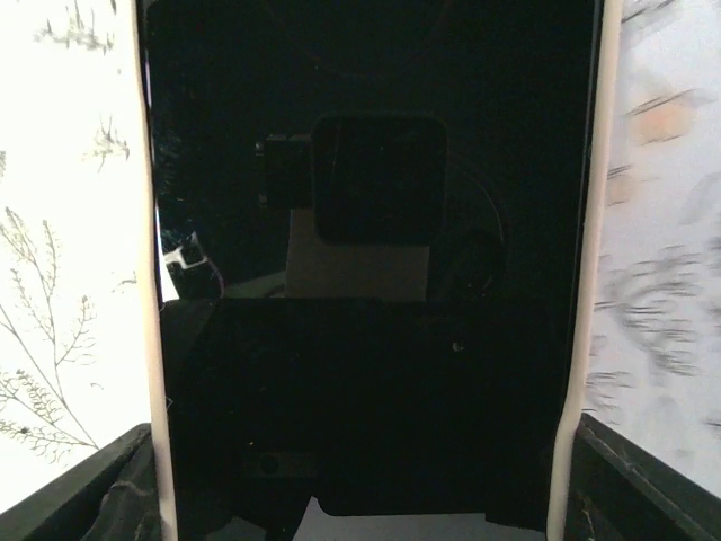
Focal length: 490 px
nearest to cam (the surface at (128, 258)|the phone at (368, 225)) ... The phone at (368, 225).
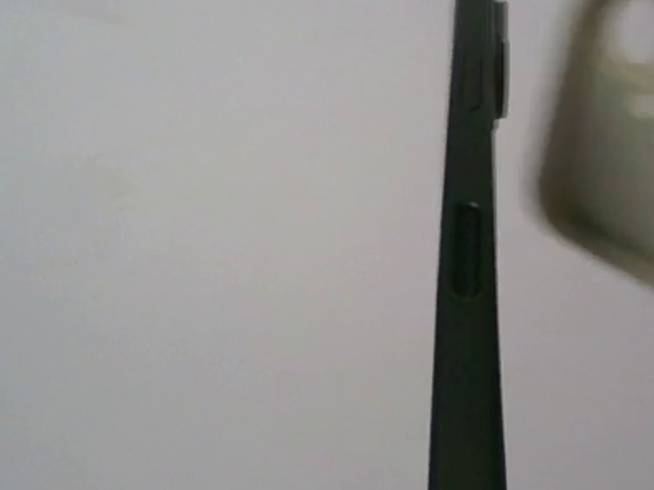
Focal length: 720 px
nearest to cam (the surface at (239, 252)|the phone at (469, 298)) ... The phone at (469, 298).
